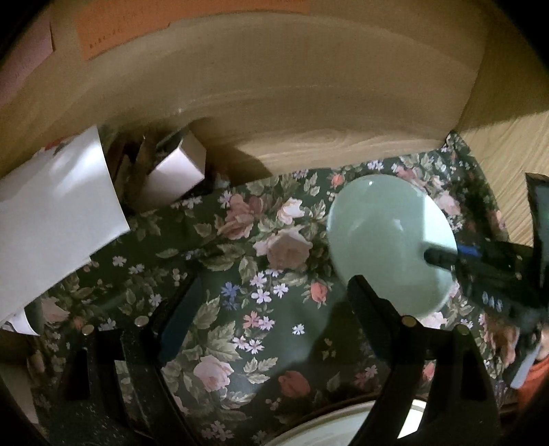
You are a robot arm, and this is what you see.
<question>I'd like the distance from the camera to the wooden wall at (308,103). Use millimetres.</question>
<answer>about 199 mm</answer>
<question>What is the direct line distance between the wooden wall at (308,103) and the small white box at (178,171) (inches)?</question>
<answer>about 6 in</answer>
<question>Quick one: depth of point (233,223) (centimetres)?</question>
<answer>about 19 cm</answer>
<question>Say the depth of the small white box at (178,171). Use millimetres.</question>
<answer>about 146 mm</answer>
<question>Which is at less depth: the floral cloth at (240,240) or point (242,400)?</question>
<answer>point (242,400)</answer>
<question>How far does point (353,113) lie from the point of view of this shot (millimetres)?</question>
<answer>about 220 mm</answer>
